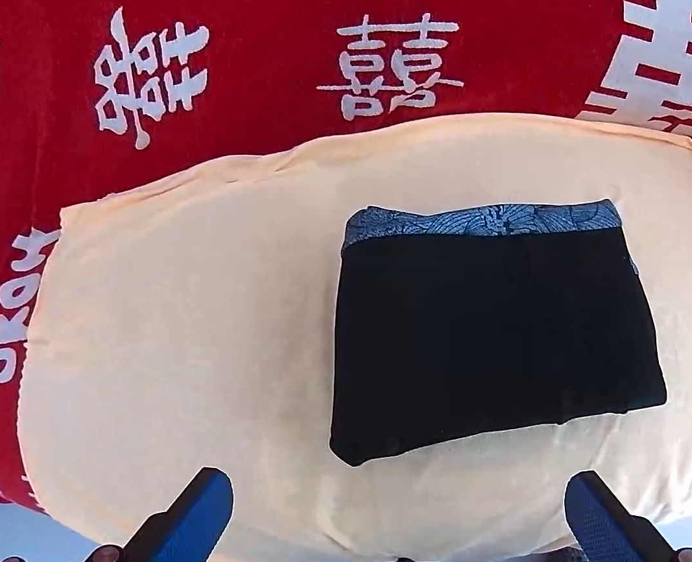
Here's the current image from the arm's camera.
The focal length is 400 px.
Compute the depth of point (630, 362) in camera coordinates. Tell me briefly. I'd say 25.2 cm.
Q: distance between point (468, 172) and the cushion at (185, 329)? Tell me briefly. approx 38.9 cm
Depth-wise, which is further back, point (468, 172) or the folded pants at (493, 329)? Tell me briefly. Point (468, 172) is the more distant one.
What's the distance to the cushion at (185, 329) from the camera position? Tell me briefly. Somewhere near 43.8 cm.
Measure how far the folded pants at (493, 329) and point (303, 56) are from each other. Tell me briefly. Roughly 40.6 cm.
